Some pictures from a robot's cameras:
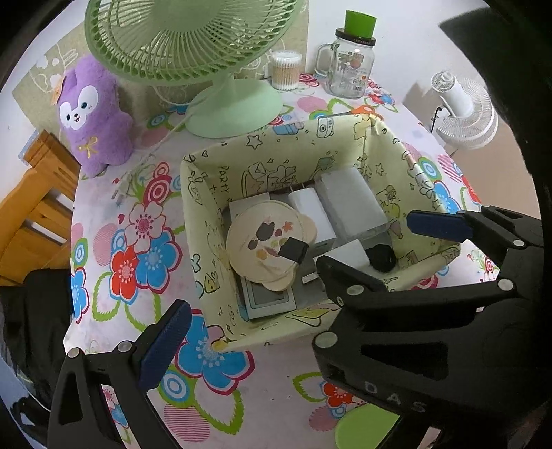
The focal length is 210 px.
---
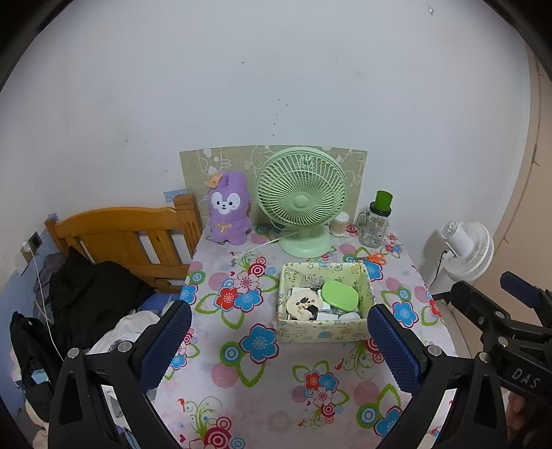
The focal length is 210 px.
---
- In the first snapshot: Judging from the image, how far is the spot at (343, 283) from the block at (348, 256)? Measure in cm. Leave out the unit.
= 8.4
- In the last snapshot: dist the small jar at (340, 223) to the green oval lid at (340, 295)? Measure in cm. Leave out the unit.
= 28.7
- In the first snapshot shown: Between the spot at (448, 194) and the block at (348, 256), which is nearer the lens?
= block at (348, 256)
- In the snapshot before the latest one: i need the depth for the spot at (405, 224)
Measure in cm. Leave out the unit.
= 18.2
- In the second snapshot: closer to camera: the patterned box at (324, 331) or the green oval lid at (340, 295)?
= patterned box
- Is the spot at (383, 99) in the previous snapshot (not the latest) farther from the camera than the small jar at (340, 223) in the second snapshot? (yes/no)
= No.
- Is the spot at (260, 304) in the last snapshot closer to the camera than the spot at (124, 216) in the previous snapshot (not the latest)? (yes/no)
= No.
